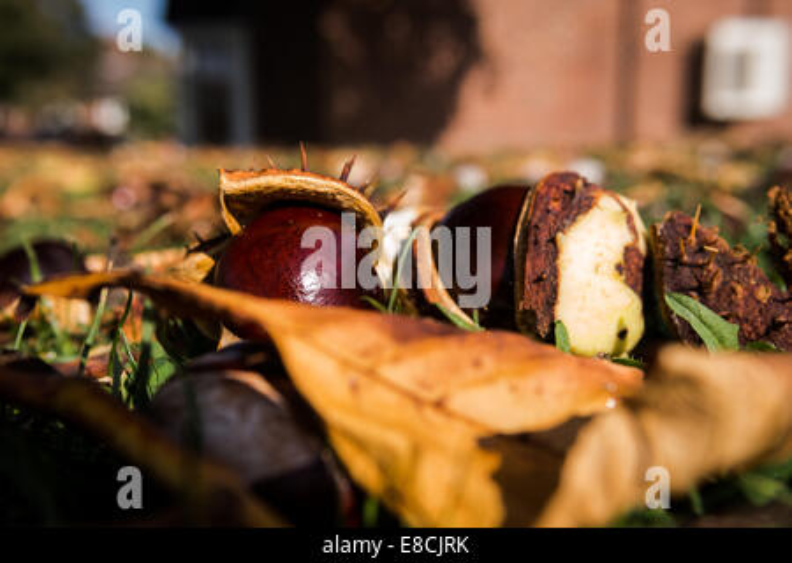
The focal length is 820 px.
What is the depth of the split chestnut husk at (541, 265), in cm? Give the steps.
Edge pixels: (408, 283), (645, 281)
True span ~ 4.9 cm
Span in pixels = sqrt((645 - 408)**2 + (283 - 281)**2) = 237 px
Depth = focal length * true span / span in pixels = 820 * 4.9 / 237 = 17.0 cm
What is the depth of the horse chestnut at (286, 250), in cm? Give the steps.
Edge pixels: (215, 271), (378, 293)
True span ~ 3.2 cm
Span in pixels = sqrt((378 - 215)**2 + (293 - 271)**2) = 164 px
Depth = focal length * true span / span in pixels = 820 * 3.2 / 164 = 16.0 cm
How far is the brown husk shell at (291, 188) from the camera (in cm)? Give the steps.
Edge pixels: (219, 205), (371, 202)
True span ~ 3.0 cm
Span in pixels = sqrt((371 - 219)**2 + (205 - 202)**2) = 152 px
Depth = focal length * true span / span in pixels = 820 * 3.0 / 152 = 16.2 cm
